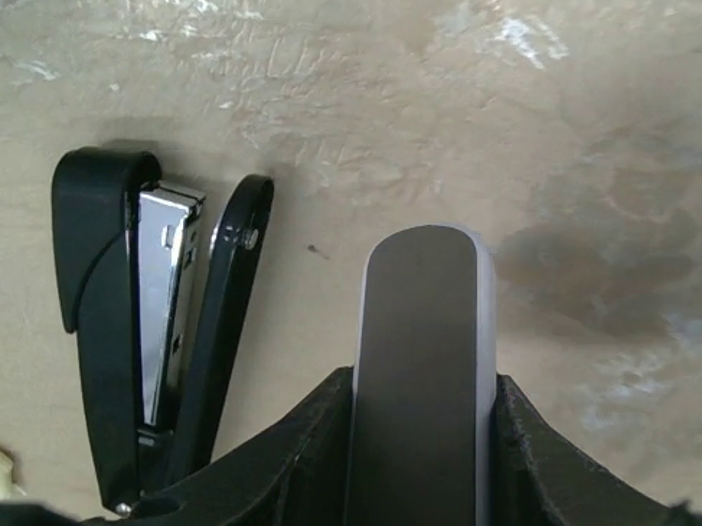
<question>Looking at this photo, what's the depth of the surface at (42,81) in cm?</question>
<answer>22.4cm</answer>
<question>How far away from the viewer does the surface at (131,65) sit in cm?</question>
<answer>21.8cm</answer>
<question>What's the depth to the surface at (59,385) in cm?</question>
<answer>27.3cm</answer>
<question>Need the closer of the surface at (238,401) and the surface at (397,219) to the camera.</question>
<answer>The surface at (397,219)</answer>
<question>For this image, determine the depth of the surface at (545,157). (Unit: cm)</question>
<answer>21.4cm</answer>
<question>Please verify whether the lens is less than 14cm from the surface at (382,6).</question>
<answer>No</answer>
